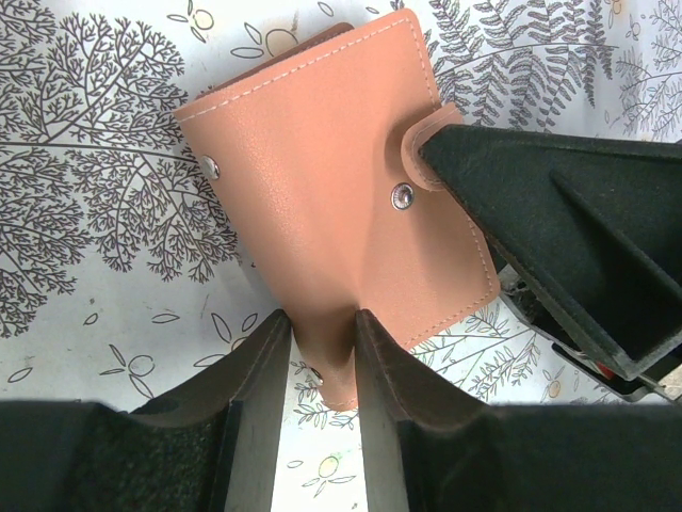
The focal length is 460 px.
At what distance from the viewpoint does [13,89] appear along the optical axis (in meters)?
0.108

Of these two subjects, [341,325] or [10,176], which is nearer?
[10,176]

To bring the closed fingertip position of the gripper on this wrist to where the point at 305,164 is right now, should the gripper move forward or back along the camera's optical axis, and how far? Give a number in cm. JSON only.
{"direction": "back", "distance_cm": 2.3}

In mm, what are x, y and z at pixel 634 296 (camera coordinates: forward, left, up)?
(125, -80, -11)

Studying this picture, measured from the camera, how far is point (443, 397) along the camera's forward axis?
0.258 feet

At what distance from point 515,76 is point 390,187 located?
0.095 m

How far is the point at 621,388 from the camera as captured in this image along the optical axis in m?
0.141

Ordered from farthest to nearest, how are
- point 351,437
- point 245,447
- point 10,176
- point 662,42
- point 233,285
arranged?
point 662,42
point 351,437
point 233,285
point 10,176
point 245,447

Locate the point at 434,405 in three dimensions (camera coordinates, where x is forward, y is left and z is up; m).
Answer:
(0.074, -0.015, -0.024)

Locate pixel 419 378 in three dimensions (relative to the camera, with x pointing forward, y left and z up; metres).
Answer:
(0.089, -0.015, -0.024)

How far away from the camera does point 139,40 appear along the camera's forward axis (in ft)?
0.397

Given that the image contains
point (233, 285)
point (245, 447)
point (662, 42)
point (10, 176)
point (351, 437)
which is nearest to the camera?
point (245, 447)

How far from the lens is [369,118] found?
0.134 meters

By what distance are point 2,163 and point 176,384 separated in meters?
0.075

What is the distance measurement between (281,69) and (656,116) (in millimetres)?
237

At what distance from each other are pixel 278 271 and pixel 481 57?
0.402 feet

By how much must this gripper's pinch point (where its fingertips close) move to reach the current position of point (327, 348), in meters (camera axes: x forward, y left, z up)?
(-0.003, -0.002, -0.009)

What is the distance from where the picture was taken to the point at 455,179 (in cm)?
13.0

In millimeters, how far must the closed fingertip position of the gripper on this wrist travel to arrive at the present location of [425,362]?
60

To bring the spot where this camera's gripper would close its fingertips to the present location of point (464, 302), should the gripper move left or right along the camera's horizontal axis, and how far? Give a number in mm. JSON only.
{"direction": "right", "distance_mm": 51}

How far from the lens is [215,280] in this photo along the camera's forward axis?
139 mm

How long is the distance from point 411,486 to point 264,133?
0.299ft

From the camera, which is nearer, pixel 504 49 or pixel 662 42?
pixel 504 49

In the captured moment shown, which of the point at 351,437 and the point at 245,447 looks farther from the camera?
the point at 351,437

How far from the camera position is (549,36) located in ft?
0.668

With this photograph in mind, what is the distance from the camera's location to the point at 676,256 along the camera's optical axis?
12.5cm

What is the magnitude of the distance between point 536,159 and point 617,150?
0.80 inches
